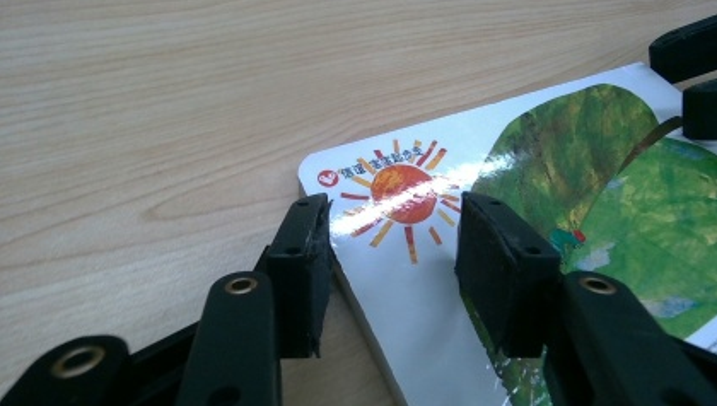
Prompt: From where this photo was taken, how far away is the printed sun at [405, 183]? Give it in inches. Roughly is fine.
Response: Around 4 in.

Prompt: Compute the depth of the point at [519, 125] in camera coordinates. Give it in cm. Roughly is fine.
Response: Around 14 cm.

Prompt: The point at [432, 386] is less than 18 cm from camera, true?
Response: Yes.

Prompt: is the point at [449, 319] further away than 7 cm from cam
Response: Yes.

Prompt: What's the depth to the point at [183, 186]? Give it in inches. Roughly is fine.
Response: Around 5 in.

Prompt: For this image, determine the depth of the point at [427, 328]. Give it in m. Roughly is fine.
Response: Around 0.09 m.

